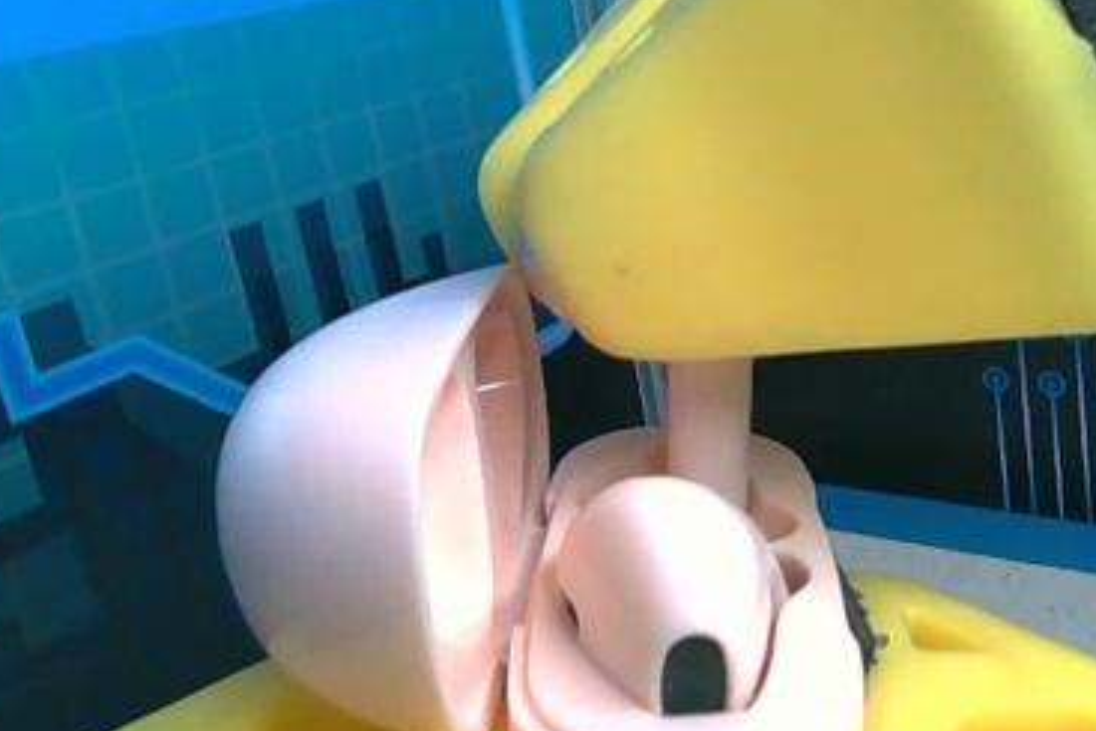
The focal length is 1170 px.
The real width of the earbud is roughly 15 mm.
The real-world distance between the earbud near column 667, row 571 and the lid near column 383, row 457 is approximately 19 mm.
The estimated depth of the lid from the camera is 70 mm.
